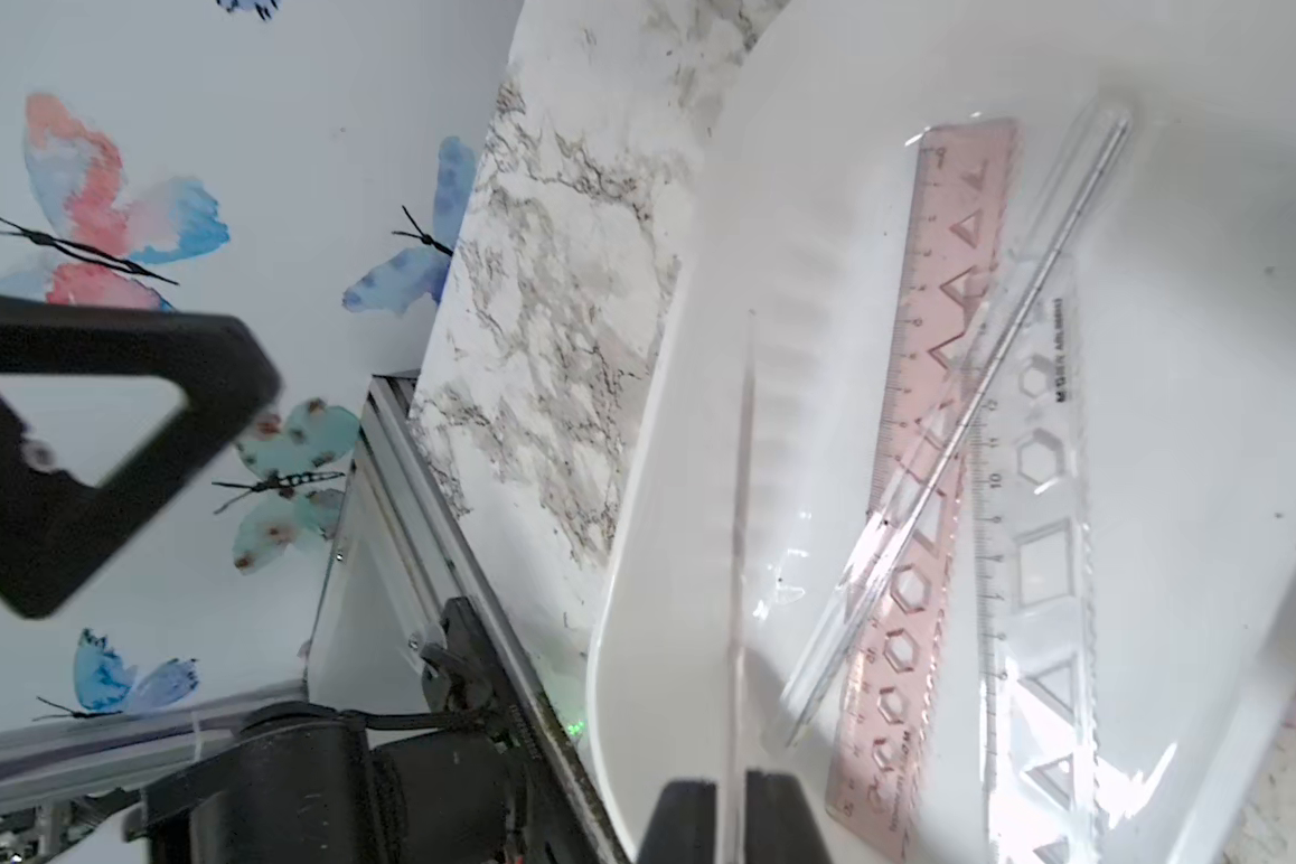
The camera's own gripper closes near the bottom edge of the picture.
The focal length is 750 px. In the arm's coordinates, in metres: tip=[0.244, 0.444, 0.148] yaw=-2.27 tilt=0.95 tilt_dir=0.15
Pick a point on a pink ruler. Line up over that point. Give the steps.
Pink ruler: pixel (968, 156)
Going straight down, the gripper lands at: (1107, 664)
Offset right in the picture ≈ -0.030 m
Offset up in the picture ≈ 0.130 m
Picture right, in the arm's axes = (cos(yaw), sin(yaw)) = (cos(-2.27), sin(-2.27)) = (-0.644, -0.765)
Picture up, in the arm's axes = (-sin(yaw), cos(yaw)) = (0.765, -0.644)
Move = offset right * picture right + offset up * picture up = -0.030 * (-0.644, -0.765) + 0.130 * (0.765, -0.644) = (0.119, -0.061) m
Target = tip + move = (0.244, 0.444) + (0.119, -0.061) = (0.363, 0.383) m
Distance to move = sqrt(0.119^2 + (-0.061)^2) = 0.134 m
Lined up before the move (within 0.02 m)? 0.134 >= 0.02, so no
